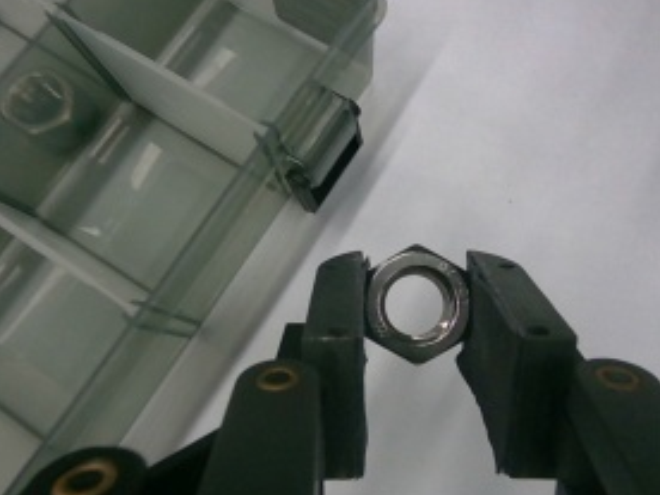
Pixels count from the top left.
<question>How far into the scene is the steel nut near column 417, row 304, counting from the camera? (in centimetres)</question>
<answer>14.6 cm</answer>
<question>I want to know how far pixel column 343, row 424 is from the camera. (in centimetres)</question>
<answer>6.8 cm</answer>
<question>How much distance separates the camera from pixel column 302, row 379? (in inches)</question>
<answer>2.4 in</answer>
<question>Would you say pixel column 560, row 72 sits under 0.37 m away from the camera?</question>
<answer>Yes</answer>
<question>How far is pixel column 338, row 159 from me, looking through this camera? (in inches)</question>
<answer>5.7 in</answer>
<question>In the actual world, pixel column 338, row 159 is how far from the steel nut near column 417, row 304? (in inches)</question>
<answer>1.8 in</answer>
